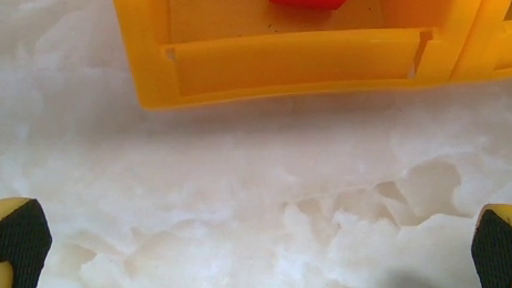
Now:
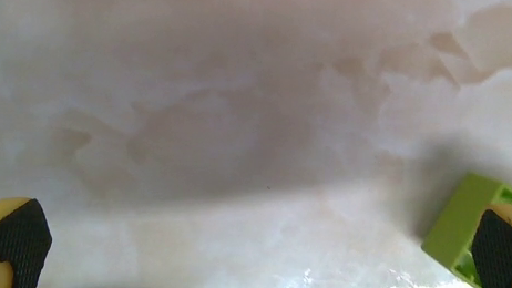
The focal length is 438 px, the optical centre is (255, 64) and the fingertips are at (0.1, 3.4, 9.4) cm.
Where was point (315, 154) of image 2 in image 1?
[276, 280]
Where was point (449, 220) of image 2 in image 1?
out of view
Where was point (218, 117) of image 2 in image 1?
[200, 243]
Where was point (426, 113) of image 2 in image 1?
[371, 249]
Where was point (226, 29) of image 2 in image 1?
[212, 171]
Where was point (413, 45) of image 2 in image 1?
[363, 191]
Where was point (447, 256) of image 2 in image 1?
out of view
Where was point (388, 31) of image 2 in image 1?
[343, 178]
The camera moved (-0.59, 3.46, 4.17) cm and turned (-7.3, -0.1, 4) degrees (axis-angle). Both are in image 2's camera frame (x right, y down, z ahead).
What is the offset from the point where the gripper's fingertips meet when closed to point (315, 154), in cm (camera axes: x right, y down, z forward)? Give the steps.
Same point in image 1: (276, 280)
Lens distortion: small
With the camera's turn undone = (276, 280) rotated by (7.3, 0.1, -4) degrees = (288, 213)
Shift in y = 213 - 154 = 59 px
Pixels from centre = 213 - 64 = 149 px
Depth = (focal length * move down - pixels from centre * move ahead) / shift = (438 * 3.46 - 149 * 4.17) / 59 = (1515.48 - 621.33) / 59 = 894.15 / 59 = 15.2 cm
Right of the camera = (x - centre x) * depth / focal length = (315 - 255) * 15.2 / 438 = 2.1 cm
Down from the camera = (y - centre y) * depth / focal length = (154 - 64) * 15.2 / 438 = 3.1 cm
Offset = (right, down, depth) - fingertips = (2.1, 3.1, 15.2) - (0.1, 3.4, 9.4) = (2.0, -0.3, 5.8) cm
Between the fingers? no
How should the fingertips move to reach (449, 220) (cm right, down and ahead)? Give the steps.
Same point in image 1: out of view, so can't triangulate
Estimated depth ≈ 14.3 cm
Right of the camera = (x - centre x) * depth / focal length = (449 - 255) * 14.3 / 438 = 6.3 cm
Down from the camera = (y - centre y) * depth / focal length = (220 - 64) * 14.3 / 438 = 5.1 cm
Offset = (right, down, depth) - fingertips = (6.3, 5.1, 14.3) - (0.1, 3.4, 9.4) = (6.2, 1.7, 4.9) cm
Between the fingers? no
